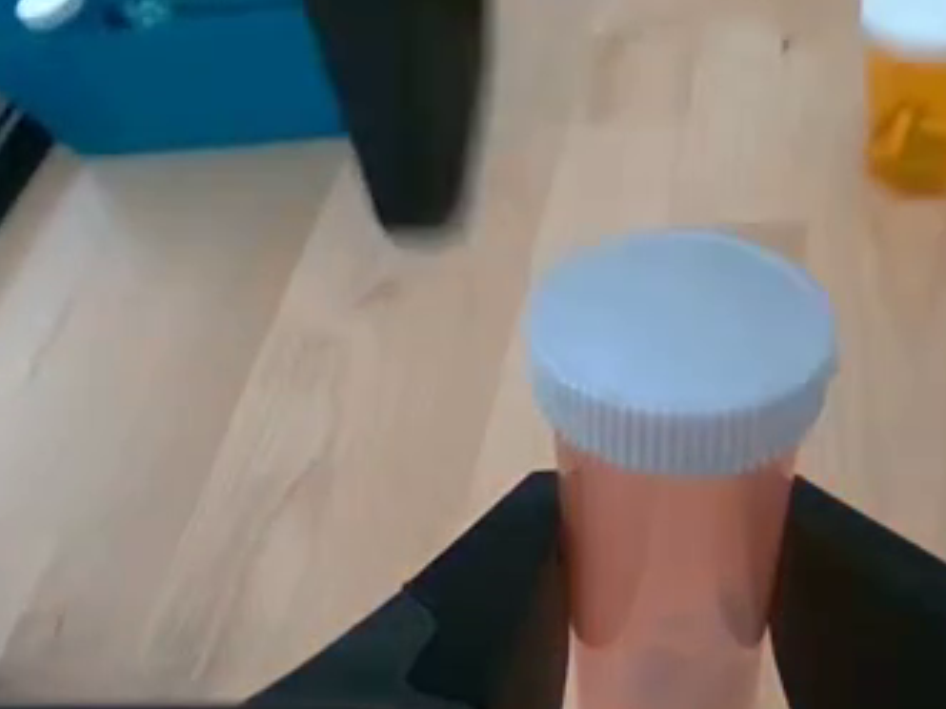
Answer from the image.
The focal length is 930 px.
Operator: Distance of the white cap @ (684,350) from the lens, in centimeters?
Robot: 7.6 cm
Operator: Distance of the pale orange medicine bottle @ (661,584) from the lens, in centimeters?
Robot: 8.7 cm
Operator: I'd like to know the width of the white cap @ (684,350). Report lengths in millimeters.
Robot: 25 mm
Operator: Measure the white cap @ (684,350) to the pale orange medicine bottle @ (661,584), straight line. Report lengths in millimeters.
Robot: 24 mm
